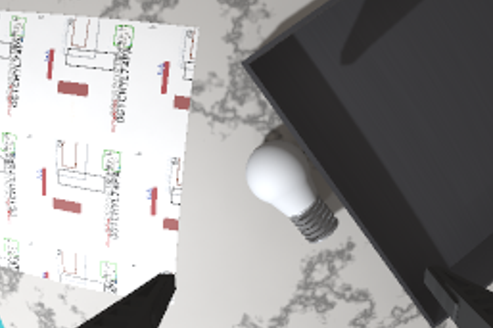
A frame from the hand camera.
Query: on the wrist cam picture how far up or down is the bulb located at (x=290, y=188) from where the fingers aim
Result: Up: 0.2 in.
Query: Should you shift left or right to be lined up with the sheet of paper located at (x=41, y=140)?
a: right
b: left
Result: b: left
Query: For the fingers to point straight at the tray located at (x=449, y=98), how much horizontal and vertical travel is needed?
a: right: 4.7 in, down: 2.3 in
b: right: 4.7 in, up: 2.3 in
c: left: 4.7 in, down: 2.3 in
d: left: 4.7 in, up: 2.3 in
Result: b: right: 4.7 in, up: 2.3 in
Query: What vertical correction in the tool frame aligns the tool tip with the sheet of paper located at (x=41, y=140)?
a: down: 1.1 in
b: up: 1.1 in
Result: b: up: 1.1 in
